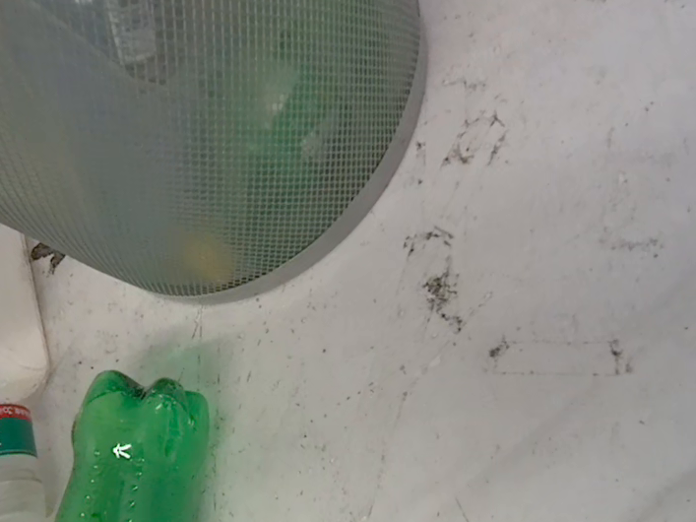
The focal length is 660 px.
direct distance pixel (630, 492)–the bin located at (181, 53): 0.209 meters
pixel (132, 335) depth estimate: 0.359 meters
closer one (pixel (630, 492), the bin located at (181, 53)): The bin located at (181, 53)
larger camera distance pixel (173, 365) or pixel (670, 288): Pixel (173, 365)
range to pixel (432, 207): 0.318 meters
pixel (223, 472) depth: 0.307 meters
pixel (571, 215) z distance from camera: 0.293 meters
